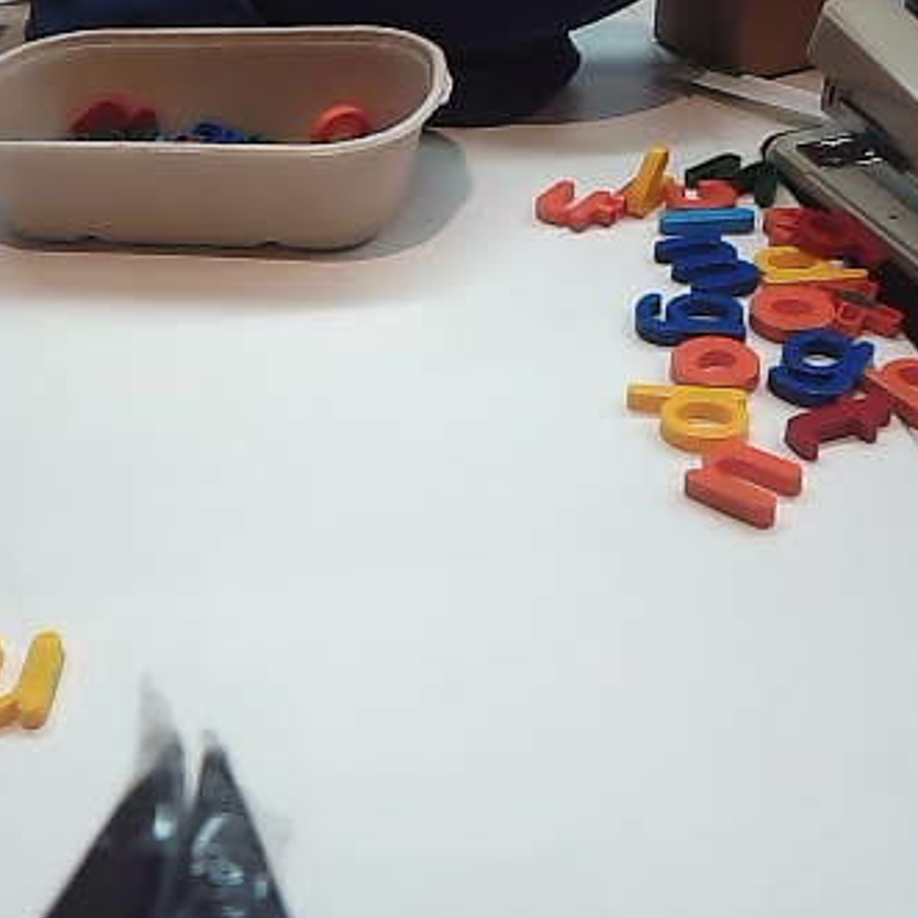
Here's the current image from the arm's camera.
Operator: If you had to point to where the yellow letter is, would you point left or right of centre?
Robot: Left
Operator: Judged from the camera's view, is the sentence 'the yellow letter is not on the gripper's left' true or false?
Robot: False
